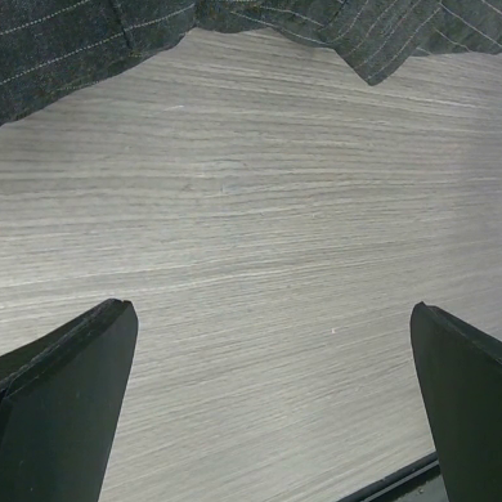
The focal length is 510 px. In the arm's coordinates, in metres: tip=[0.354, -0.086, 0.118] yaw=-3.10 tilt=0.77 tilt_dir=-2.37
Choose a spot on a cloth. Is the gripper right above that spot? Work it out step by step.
Cloth: at (28, 18)
Where the gripper would land: (136, 215)
Offset right in the image: about -0.042 m
Offset up in the image: about 0.080 m
Image right, in the arm's axes = (cos(yaw), sin(yaw)) = (cos(-3.10), sin(-3.10)) = (-0.999, -0.042)
Image up, in the arm's axes = (-sin(yaw), cos(yaw)) = (0.042, -0.999)
Move = offset right * image right + offset up * image up = -0.042 * (-0.999, -0.042) + 0.080 * (0.042, -0.999) = (0.045, -0.078) m
Goal = tip + move = (0.354, -0.086) + (0.045, -0.078) = (0.399, -0.164) m
Distance to move = sqrt(0.045^2 + (-0.078)^2) = 0.090 m
Lined up (within 0.02 m)? 0.090 >= 0.02, so no
